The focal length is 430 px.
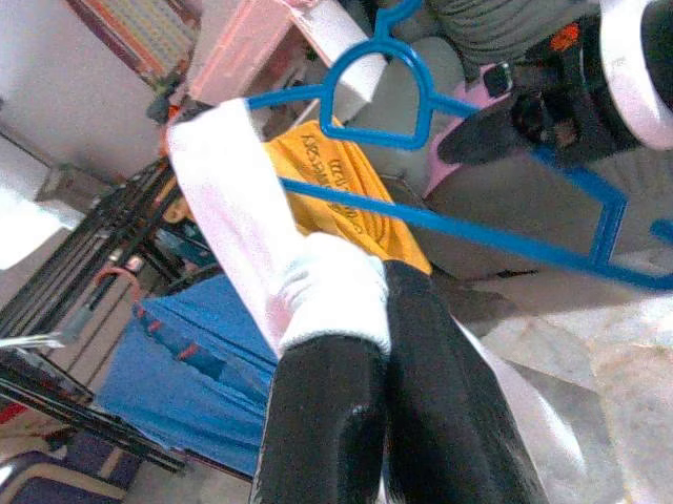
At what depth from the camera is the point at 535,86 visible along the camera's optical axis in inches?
8.22

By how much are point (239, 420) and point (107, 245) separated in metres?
0.443

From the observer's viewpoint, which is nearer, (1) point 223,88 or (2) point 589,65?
(2) point 589,65

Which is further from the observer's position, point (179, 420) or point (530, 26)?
point (530, 26)

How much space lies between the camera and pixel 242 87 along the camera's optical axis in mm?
1174

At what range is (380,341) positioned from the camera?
0.212ft

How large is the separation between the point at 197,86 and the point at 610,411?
123.5 cm

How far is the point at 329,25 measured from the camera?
1149 millimetres

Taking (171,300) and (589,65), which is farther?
(171,300)

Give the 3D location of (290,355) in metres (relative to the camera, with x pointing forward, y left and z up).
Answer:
(0.062, 0.007, -0.016)

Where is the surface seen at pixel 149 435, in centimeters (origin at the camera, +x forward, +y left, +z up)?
(74.0, 33.5, -32.7)

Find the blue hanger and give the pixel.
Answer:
[421,125]

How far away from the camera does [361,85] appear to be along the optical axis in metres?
1.126

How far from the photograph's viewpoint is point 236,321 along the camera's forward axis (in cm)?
71.1

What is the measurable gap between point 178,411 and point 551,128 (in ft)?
2.487

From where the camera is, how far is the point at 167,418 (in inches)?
29.57

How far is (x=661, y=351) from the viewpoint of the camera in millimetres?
839

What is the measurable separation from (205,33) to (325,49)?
1.264 ft
